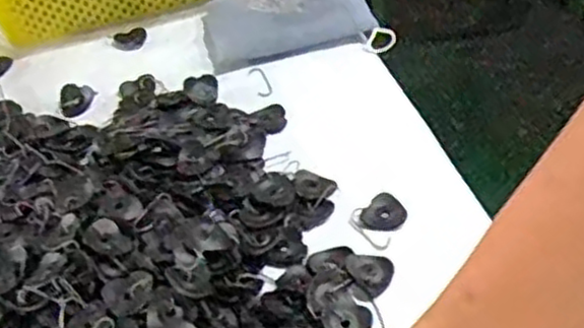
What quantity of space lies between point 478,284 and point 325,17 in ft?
1.721

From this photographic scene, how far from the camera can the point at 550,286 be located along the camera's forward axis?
1.014 ft

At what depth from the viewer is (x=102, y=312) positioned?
51.9 centimetres

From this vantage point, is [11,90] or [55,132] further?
[11,90]

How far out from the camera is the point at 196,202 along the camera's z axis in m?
0.619

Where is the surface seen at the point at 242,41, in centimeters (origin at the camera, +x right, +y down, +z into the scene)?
(-5.2, -12.9, 78.6)

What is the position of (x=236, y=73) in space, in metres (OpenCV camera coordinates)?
(-0.057, -0.092, 0.759)

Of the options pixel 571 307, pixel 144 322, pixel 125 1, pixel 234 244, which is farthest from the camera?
pixel 125 1

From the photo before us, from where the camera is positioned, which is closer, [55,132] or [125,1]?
[55,132]

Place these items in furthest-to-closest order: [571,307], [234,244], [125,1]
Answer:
1. [125,1]
2. [234,244]
3. [571,307]

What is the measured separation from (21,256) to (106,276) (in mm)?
96

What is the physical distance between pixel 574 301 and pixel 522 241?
0.098 ft

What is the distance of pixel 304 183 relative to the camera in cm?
63.5

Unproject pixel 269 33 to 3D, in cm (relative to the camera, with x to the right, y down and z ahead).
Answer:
(-2.4, -13.7, 78.4)

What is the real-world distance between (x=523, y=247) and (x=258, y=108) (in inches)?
17.44

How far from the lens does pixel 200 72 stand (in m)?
0.760

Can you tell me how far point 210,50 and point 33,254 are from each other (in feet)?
0.971

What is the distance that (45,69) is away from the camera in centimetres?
78.3

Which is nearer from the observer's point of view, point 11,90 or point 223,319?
point 223,319

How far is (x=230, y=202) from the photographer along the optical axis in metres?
0.623

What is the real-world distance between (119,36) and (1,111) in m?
0.158

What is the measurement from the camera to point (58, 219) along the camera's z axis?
60.2 centimetres

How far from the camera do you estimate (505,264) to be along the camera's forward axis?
0.315m
